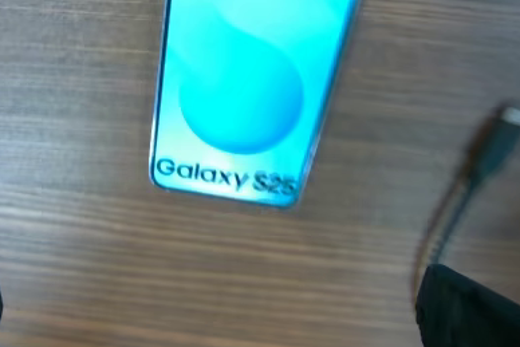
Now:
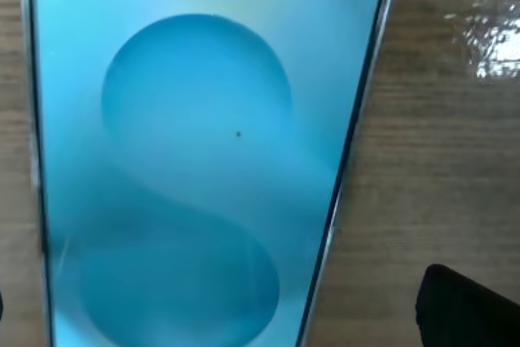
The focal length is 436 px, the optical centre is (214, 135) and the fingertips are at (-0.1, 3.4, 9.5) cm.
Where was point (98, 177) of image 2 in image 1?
[203, 17]
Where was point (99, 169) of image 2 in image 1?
[205, 11]
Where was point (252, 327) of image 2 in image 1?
[284, 130]
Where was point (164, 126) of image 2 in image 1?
out of view
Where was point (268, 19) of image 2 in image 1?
out of view
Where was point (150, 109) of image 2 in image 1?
out of view
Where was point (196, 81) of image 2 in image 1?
out of view
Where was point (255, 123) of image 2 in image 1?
out of view
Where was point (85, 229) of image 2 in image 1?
[190, 52]
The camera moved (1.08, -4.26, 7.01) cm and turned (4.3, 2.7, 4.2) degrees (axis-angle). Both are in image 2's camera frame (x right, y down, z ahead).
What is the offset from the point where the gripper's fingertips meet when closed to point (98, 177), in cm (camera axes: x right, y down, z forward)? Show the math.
Same point in image 1: (203, 17)
Lens distortion: small
Corrected for the turn = (203, 17) rotated by (-4.3, -2.7, -4.2) degrees = (175, 53)
Disparity in y = 53 - 177 = -124 px
Pixels from centre = 53 - 135 = -82 px
Depth = (focal length · move down - pixels from centre · move ahead) / disparity = (436 · (-4.26) - (-82) · 7.01) / (-124) = (-1857.36 - (-574.82)) / (-124) = -1282.54 / (-124) = 10.3 cm
Right of the camera = (x - centre x) · depth / focal length = (98 - 214) · 10.3 / 436 = -2.7 cm
Down from the camera = (y - centre y) · depth / focal length = (177 - 135) · 10.3 / 436 = 1.0 cm
Offset = (right, down, depth) - fingertips = (-2.7, 1.0, 10.3) - (-0.1, 3.4, 9.5) = (-2.6, -2.4, 0.8) cm
Between the fingers? no
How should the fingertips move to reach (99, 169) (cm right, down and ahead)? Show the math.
Same point in image 1: (205, 11)
Lens distortion: small
Corrected for the turn = (205, 11) rotated by (-4.3, -2.7, -4.2) degrees = (177, 47)
Disparity in y = 47 - 169 = -122 px
Pixels from centre = 47 - 135 = -88 px
Depth = (focal length · move down - pixels from centre · move ahead) / disparity = (436 · (-4.26) - (-88) · 7.01) / (-122) = (-1857.36 - (-616.88)) / (-122) = -1240.48 / (-122) = 10.2 cm
Right of the camera = (x - centre x) · depth / focal length = (99 - 214) · 10.2 / 436 = -2.7 cm
Down from the camera = (y - centre y) · depth / focal length = (169 - 135) · 10.2 / 436 = 0.8 cm
Offset = (right, down, depth) - fingertips = (-2.7, 0.8, 10.2) - (-0.1, 3.4, 9.5) = (-2.6, -2.6, 0.7) cm
Between the fingers? no
